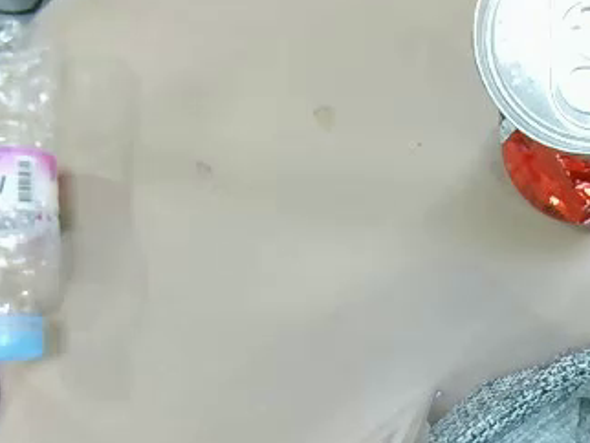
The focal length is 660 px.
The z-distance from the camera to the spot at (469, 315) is 0.240 m.
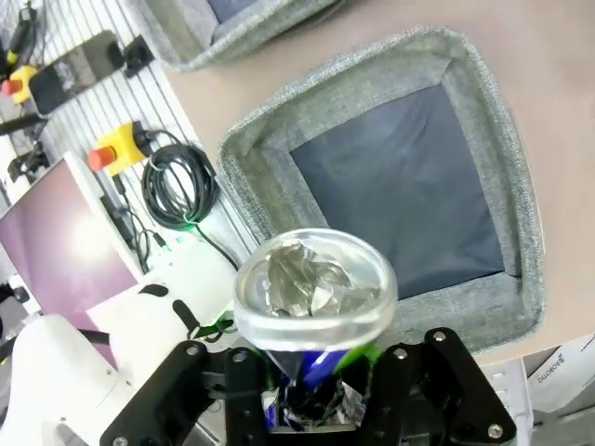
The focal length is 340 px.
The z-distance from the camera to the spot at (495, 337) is 0.281 m.
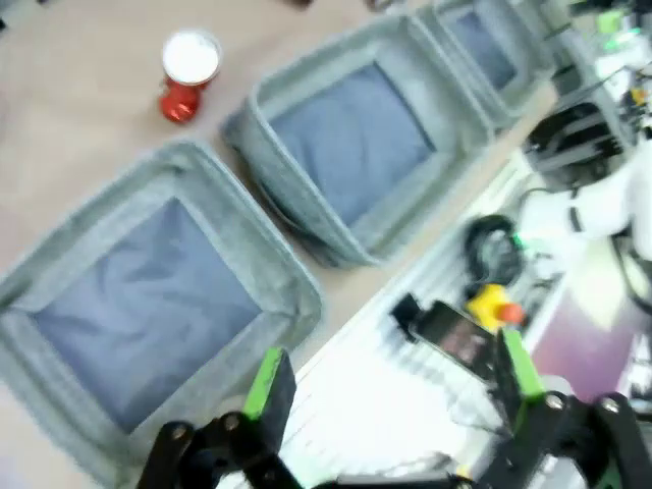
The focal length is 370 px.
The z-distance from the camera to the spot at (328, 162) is 0.450 m.
